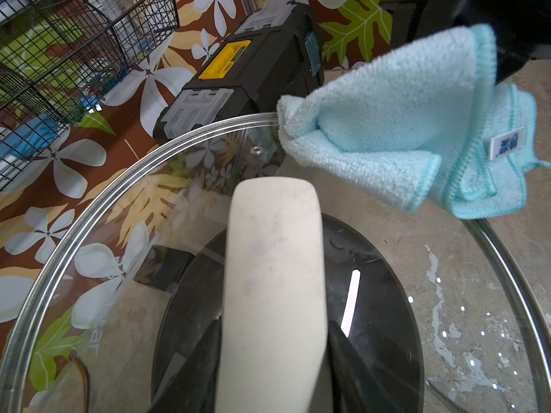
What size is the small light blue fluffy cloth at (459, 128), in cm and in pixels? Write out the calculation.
Physical span ≈ 12.9 cm
Edge pixels: (341, 177), (532, 98)
Apparent span = √((532 - 341)² + (177 - 98)²) = 207 px
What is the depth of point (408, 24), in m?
0.14
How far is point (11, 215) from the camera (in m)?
0.36
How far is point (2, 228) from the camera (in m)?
0.36
